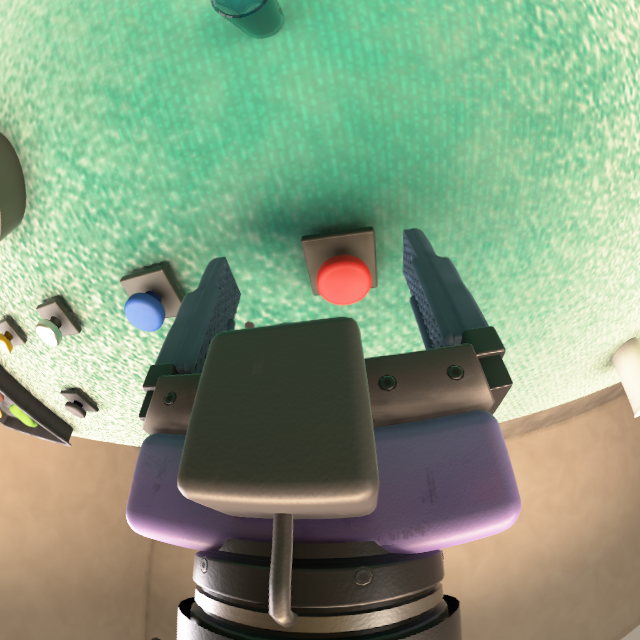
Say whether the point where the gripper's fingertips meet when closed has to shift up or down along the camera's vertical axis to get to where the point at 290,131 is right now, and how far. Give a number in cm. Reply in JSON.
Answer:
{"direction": "up", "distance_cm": 8.2}

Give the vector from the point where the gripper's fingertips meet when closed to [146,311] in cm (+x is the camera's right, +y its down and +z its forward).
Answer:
(-13.2, 2.5, 4.2)

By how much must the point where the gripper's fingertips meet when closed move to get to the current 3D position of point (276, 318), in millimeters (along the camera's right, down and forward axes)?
(-37, 30, 103)

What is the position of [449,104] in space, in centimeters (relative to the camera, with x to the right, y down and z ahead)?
(7.9, -13.2, 13.1)

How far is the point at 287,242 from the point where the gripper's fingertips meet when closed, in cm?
5.9

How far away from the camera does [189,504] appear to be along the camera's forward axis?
0.170 ft

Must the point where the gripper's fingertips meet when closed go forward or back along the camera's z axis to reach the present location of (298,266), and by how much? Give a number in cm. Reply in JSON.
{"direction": "forward", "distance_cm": 6.4}

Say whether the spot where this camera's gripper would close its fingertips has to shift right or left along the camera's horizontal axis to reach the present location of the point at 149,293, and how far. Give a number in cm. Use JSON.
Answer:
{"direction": "left", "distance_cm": 13.9}

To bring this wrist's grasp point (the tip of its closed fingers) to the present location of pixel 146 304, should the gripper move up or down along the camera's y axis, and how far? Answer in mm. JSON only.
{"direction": "down", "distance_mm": 19}

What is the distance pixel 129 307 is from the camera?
19.4 centimetres

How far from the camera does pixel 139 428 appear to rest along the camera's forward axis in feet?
1.51

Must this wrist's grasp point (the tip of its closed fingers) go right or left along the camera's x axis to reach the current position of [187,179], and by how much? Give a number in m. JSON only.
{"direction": "left", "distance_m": 0.086}

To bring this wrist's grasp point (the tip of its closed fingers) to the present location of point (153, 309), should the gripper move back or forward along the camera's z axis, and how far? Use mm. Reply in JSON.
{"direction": "forward", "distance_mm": 42}

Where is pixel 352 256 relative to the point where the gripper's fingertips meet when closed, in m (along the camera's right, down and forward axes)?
(0.023, -0.009, 0.025)

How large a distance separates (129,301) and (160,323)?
0.102ft

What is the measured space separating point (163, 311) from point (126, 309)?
32 mm

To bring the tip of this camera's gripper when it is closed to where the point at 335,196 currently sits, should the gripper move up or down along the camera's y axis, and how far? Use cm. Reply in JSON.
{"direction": "up", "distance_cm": 5.0}

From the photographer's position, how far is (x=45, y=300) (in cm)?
23.1

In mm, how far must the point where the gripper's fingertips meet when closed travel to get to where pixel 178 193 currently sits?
112

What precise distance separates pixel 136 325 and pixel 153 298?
1.26 inches
